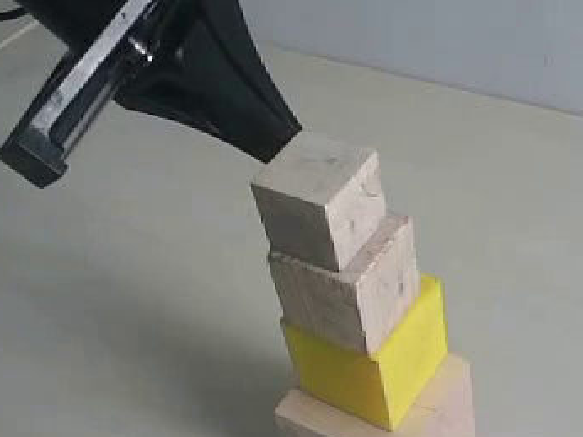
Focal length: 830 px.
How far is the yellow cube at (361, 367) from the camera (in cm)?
45.0
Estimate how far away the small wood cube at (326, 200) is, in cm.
36.8
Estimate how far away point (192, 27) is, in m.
0.345
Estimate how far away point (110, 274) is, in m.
0.678
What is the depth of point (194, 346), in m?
0.613
